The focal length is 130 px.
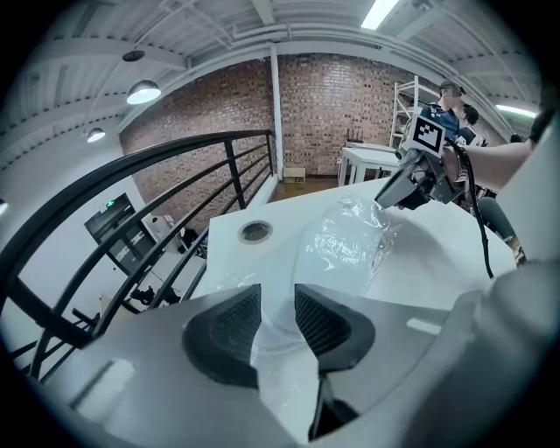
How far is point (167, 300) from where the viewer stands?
8.145ft

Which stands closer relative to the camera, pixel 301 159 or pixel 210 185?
pixel 301 159

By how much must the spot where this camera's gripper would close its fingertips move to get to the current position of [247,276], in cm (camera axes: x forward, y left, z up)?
(6.2, 5.2, -2.5)

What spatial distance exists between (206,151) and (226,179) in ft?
2.566

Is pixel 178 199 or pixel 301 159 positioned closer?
pixel 301 159

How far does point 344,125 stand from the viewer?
1.895 metres

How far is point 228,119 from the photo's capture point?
82.80 inches

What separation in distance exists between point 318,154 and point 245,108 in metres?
1.614

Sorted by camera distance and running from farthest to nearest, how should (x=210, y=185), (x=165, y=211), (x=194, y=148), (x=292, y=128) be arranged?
(x=165, y=211) > (x=210, y=185) > (x=292, y=128) > (x=194, y=148)

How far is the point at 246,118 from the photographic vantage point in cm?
207.7

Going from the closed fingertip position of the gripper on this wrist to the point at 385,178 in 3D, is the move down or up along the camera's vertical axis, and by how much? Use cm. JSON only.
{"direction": "up", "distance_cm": 22.3}

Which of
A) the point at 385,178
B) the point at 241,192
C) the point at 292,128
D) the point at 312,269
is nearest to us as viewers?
the point at 312,269

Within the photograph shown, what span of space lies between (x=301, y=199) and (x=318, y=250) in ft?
0.570

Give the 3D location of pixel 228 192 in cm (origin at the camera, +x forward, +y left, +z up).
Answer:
(308.5, 122.7, 68.4)

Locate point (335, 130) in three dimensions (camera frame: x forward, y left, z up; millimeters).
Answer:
(1983, -993, 1579)

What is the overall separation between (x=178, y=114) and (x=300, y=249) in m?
3.738

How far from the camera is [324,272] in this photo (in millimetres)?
167

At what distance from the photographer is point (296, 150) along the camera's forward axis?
2.333 m

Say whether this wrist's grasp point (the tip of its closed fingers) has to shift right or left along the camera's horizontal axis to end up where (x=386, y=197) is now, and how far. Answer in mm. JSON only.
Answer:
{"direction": "right", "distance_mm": 183}

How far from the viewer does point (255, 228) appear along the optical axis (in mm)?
255

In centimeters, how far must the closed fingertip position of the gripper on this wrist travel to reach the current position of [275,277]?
6.5

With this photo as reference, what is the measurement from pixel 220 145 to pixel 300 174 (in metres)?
1.767

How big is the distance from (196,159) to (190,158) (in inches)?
7.44

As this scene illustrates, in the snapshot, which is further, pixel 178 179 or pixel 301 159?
pixel 178 179

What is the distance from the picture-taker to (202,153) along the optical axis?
256.2cm

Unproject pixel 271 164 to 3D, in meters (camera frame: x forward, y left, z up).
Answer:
(2.373, 0.141, 1.051)

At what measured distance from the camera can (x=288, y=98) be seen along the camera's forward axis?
178.9cm
